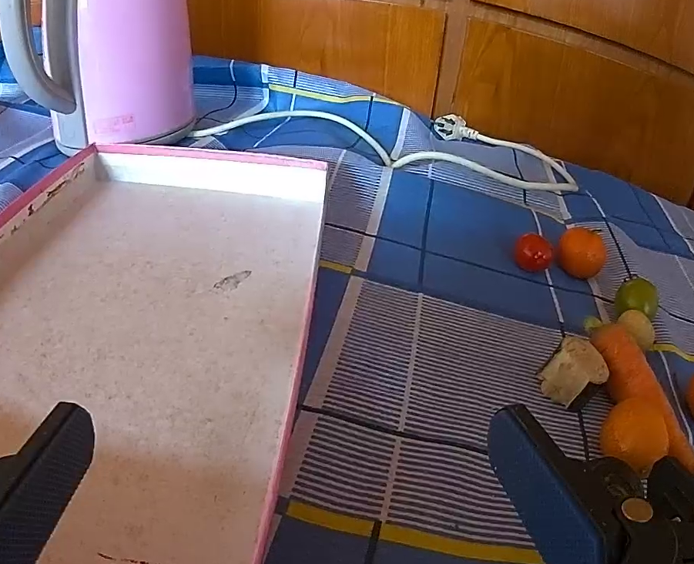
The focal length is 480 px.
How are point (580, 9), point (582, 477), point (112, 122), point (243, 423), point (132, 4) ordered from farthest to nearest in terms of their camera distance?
point (580, 9) → point (112, 122) → point (132, 4) → point (243, 423) → point (582, 477)

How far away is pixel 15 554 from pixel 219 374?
0.455 ft

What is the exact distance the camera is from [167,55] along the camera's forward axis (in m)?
0.354

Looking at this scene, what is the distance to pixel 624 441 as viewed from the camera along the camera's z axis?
0.178m

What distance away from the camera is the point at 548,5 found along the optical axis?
435mm

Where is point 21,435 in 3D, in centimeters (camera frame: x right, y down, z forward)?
(-12.7, 6.3, 14.9)

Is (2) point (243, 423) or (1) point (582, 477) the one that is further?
(2) point (243, 423)

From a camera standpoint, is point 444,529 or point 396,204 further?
point 396,204

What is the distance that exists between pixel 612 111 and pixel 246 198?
0.457 metres

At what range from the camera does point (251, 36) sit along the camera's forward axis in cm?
50.6

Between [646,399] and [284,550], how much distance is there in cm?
18.4

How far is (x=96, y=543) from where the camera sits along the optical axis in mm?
124

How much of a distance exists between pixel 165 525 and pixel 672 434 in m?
0.230

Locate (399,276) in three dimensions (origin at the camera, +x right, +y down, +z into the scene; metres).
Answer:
(0.032, -0.003, 0.288)

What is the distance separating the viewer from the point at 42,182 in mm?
262

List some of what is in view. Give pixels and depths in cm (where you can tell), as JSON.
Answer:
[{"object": "pink kettle", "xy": [112, 14], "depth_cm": 29.9}, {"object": "pink-rimmed tray", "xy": [301, 314]}]

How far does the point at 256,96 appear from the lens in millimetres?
521

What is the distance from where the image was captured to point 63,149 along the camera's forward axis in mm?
361
